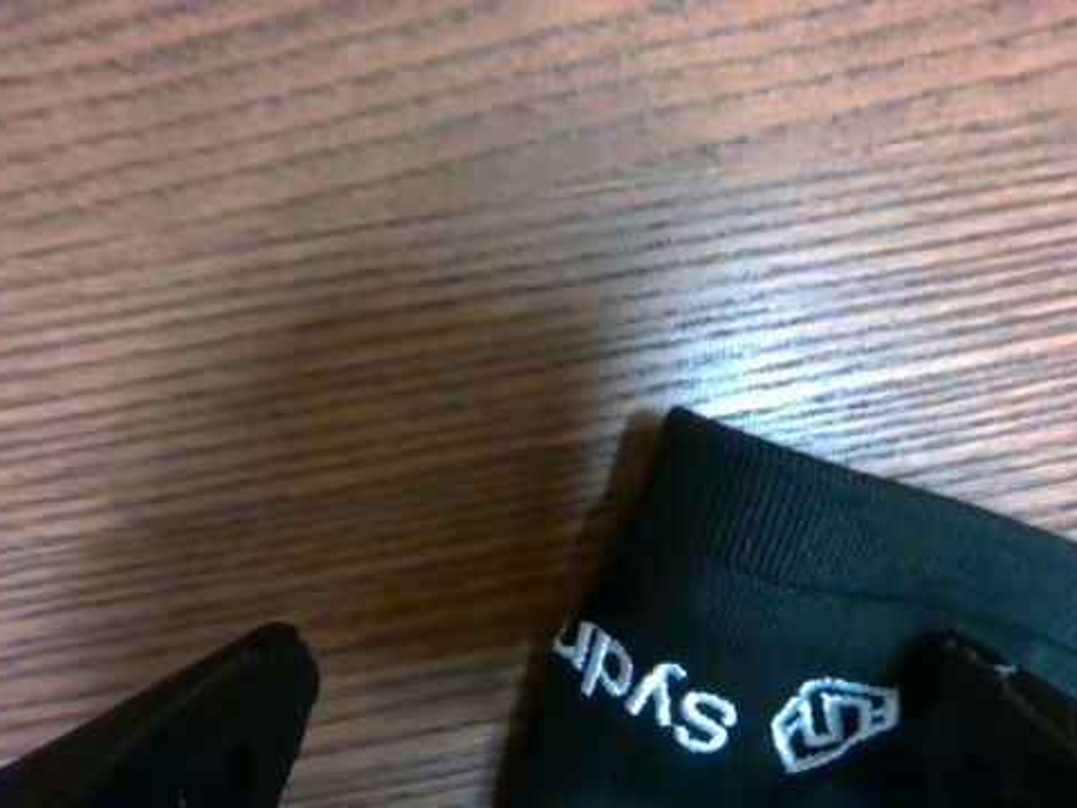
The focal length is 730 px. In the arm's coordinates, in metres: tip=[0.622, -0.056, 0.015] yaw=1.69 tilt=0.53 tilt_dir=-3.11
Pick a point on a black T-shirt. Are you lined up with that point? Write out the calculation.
Black T-shirt: pixel (844, 643)
Where the gripper would land: (611, 659)
Gap right in the picture ≈ 0.031 m
Gap up in the picture ≈ 0.002 m
Picture right, in the arm's axes = (cos(yaw), sin(yaw)) = (cos(1.69), sin(1.69)) = (-0.119, 0.993)
Picture up, in the arm's axes = (-sin(yaw), cos(yaw)) = (-0.993, -0.119)
Move = gap right × picture right + gap up × picture up = 0.031 × (-0.119, 0.993) + 0.002 × (-0.993, -0.119) = (-0.006, 0.031) m
Target = tip + move = (0.622, -0.056) + (-0.006, 0.031) = (0.616, -0.025) m
Distance to move = √((-0.006)² + 0.031²) = 0.032 m
Lined up (within 0.02 m)? 0.032 ≥ 0.02, so no
